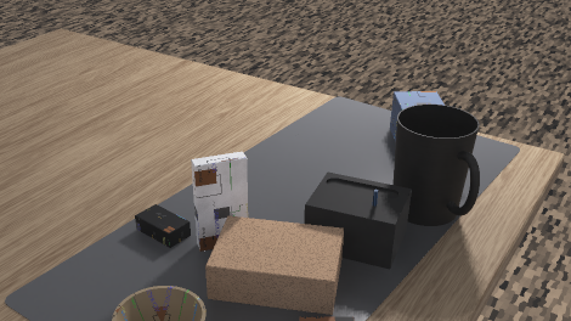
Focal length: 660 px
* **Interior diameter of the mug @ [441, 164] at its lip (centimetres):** 8.8
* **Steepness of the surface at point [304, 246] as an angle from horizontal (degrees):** 0
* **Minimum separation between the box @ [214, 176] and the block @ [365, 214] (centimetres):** 6.2
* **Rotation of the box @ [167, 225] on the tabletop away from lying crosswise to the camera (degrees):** 39
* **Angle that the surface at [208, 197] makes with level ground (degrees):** 90
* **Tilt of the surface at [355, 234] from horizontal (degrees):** 90
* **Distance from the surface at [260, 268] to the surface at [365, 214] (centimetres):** 13.1
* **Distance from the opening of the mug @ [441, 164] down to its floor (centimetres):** 11.3
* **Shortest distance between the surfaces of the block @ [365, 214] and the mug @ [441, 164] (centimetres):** 1.6
